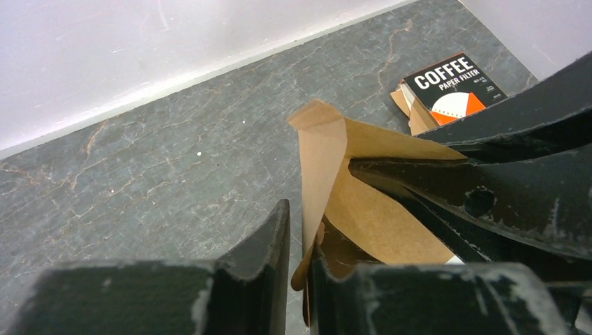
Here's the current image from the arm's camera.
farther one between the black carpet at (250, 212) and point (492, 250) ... not in this picture
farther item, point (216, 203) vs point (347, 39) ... point (347, 39)
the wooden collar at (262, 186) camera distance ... no wooden collar visible
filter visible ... YES
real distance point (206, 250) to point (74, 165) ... 29.7 cm
